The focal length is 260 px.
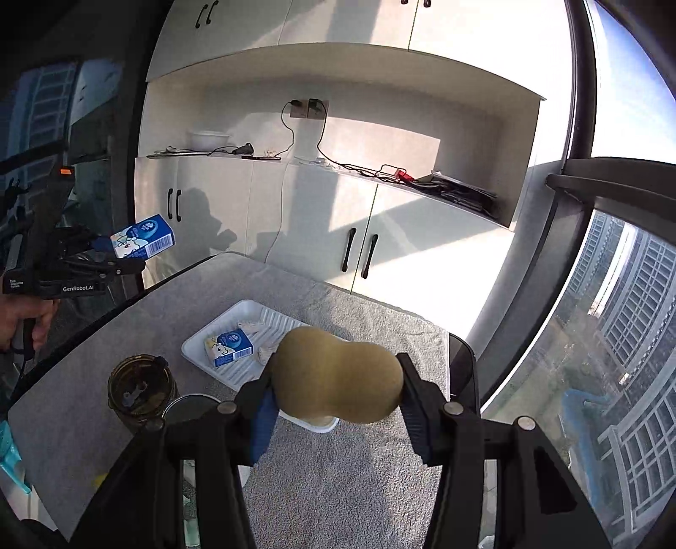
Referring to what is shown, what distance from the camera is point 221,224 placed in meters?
0.819

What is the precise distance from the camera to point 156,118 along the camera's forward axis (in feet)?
2.626

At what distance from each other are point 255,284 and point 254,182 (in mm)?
333

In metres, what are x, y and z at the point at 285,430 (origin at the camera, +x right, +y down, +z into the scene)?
(-0.075, 0.192, 0.323)

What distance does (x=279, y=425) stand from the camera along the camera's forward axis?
0.327 m

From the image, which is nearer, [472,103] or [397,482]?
[397,482]

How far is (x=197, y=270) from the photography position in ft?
2.050

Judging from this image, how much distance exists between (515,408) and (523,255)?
505 millimetres

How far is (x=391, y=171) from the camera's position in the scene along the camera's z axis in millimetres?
952

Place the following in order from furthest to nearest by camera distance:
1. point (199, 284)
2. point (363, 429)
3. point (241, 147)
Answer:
1. point (241, 147)
2. point (199, 284)
3. point (363, 429)

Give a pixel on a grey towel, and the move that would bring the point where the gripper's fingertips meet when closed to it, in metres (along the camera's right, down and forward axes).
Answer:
(338, 486), offset (-0.002, 0.208, 0.133)

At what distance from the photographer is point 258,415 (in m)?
0.072

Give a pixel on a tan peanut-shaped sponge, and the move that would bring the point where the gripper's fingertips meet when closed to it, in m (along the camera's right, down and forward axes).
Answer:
(338, 376), offset (-0.001, -0.006, -0.037)

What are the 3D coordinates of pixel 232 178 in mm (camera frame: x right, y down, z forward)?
(-345, -374, 730)

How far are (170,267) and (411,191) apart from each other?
106.4 centimetres

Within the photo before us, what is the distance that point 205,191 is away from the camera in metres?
0.781

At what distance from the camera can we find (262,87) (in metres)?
0.913

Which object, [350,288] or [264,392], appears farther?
[350,288]

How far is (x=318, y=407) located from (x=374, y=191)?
0.625 meters

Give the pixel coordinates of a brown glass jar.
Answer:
(140,391)
